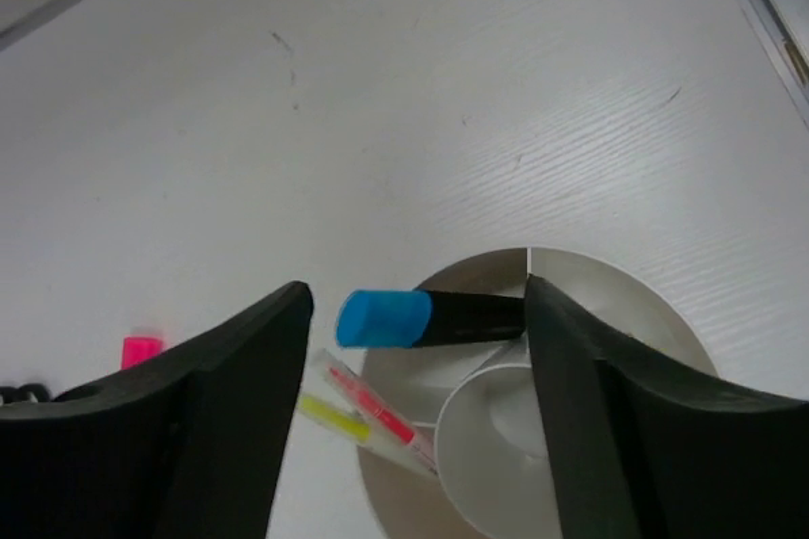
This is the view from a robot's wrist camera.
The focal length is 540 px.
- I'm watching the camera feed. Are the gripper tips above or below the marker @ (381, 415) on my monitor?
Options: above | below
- above
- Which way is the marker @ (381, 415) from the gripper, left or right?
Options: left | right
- left
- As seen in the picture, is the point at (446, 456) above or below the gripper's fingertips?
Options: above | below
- below
